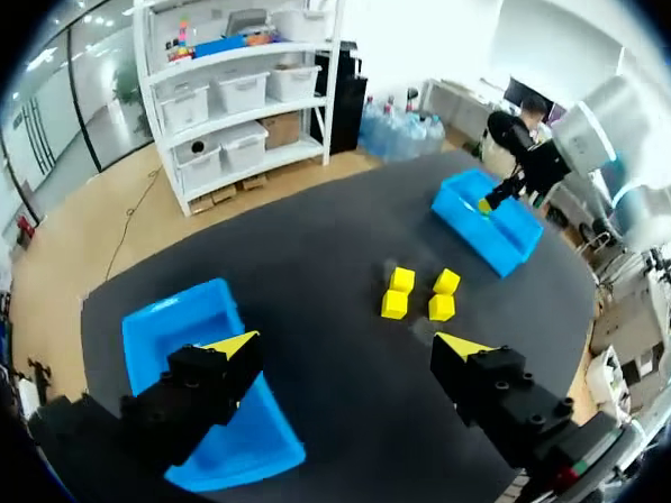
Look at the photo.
Under 100cm from the camera, point <456, 134>?
No.

Point <446, 101> vs point <241, 111>: how much deeper into the scene is the first? Give it in centimeters. Tell me briefly.
Around 117.7cm deeper.

Out of point <209, 127> and point <318, 433>, which is closer in? Tell me briefly.
Should be point <318, 433>.

Depth-wise, which is further back, point <337, 56> or point <208, 329>? Tell me briefly.
The more distant is point <337, 56>.

